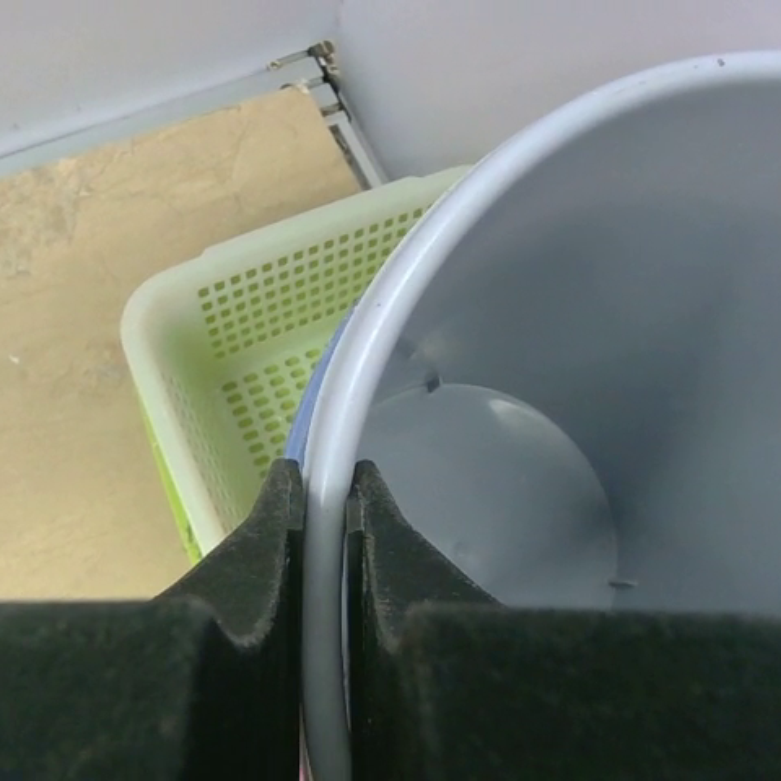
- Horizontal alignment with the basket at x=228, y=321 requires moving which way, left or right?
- left
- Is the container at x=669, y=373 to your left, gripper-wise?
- no
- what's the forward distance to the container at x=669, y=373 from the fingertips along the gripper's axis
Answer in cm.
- about 6 cm
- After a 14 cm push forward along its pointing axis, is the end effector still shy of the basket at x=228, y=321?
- yes
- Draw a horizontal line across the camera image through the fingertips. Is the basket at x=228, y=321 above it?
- yes
